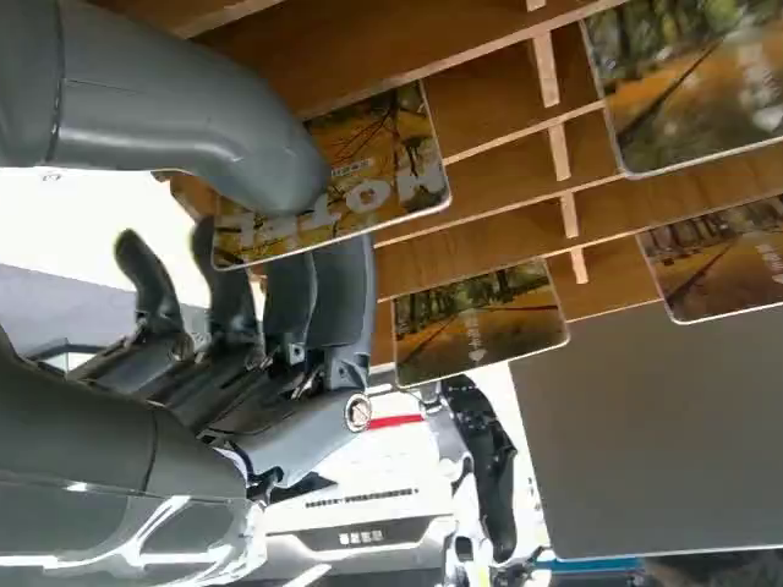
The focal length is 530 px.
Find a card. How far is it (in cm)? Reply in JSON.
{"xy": [475, 323], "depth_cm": 17.4}
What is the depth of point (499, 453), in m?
2.025
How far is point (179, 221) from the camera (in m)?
0.385
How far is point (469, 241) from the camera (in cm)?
18.4
